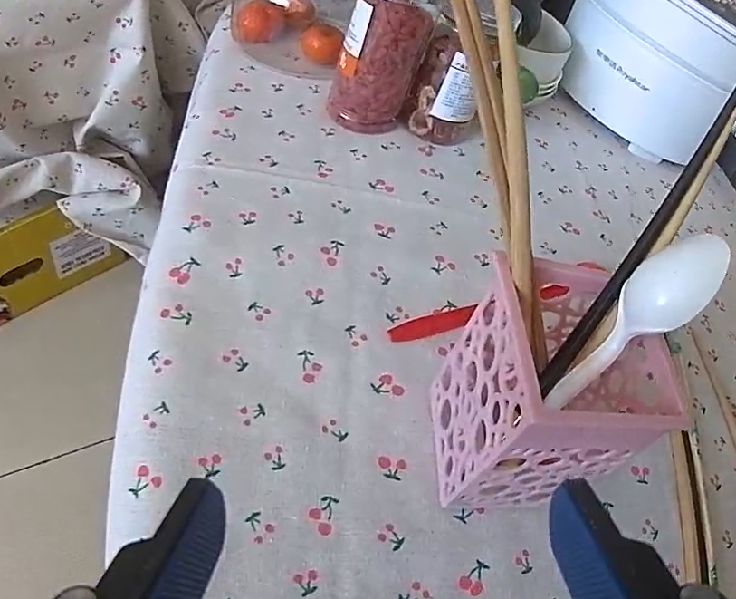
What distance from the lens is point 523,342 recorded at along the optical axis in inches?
7.45

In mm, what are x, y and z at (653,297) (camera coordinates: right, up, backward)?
(109, 2, -194)

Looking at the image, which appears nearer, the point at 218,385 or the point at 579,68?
the point at 218,385

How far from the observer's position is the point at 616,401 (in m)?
0.23

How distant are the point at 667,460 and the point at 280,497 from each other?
0.23 m

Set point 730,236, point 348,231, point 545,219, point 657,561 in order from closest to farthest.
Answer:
point 657,561 < point 348,231 < point 545,219 < point 730,236

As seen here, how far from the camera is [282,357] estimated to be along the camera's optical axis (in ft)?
0.91

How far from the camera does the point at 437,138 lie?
0.42 meters

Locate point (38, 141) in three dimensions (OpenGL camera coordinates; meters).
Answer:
(-0.339, 0.168, -0.487)

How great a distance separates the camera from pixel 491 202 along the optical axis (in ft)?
1.31

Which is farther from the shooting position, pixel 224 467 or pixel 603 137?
pixel 603 137

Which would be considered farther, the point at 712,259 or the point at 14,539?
the point at 14,539

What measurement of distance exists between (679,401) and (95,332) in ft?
1.96

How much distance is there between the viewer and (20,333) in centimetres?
56.4

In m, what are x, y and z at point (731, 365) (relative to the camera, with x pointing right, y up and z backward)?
(0.283, -0.046, -0.365)

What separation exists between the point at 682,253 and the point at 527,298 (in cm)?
6.6

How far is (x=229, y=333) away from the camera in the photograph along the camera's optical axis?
0.28 meters

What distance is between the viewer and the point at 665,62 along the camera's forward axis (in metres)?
0.43

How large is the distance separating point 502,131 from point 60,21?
16.86 inches

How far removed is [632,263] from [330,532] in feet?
0.57

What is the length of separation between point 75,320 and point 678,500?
0.63 metres

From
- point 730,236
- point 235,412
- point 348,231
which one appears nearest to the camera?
point 235,412

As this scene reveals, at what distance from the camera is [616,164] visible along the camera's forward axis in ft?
1.62
